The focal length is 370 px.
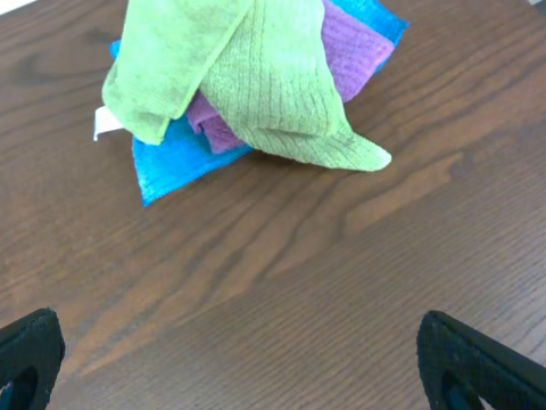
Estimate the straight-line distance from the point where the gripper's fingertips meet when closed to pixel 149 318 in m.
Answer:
0.193

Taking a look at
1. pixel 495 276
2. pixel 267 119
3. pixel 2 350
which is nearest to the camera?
pixel 2 350

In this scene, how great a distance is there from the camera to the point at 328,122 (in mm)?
284

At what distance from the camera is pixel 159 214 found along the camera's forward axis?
0.938 ft

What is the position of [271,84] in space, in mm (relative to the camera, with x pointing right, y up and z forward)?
(-2, 86, 266)

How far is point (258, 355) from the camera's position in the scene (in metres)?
0.262

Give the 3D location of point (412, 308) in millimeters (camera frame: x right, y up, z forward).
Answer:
(100, -75, 279)

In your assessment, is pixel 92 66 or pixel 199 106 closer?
pixel 199 106

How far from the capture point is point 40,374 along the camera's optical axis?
0.079 meters

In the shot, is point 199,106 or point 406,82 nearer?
point 199,106

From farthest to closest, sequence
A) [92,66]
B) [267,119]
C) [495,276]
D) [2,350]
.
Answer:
[92,66]
[495,276]
[267,119]
[2,350]

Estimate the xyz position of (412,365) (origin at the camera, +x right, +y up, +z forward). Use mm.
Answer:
(96, -111, 267)

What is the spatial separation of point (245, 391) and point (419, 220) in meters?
0.182

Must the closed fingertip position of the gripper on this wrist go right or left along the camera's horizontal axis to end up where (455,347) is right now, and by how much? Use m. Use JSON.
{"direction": "right", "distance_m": 0.049}

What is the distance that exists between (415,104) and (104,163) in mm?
270

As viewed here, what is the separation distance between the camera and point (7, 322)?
254 mm

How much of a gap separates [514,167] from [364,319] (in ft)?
0.576

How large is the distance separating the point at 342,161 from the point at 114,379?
0.233 metres

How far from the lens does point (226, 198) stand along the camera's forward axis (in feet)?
0.963

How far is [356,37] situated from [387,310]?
219 mm

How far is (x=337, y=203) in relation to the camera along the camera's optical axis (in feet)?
0.978

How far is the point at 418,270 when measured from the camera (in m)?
0.287

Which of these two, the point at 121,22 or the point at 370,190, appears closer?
the point at 370,190

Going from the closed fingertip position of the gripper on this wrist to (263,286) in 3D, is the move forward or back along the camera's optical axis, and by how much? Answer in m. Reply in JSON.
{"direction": "forward", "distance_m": 0.181}

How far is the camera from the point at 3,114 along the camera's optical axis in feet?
0.992

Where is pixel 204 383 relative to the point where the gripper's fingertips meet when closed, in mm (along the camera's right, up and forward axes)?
(-38, -90, 159)

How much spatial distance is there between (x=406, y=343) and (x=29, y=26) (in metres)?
0.431
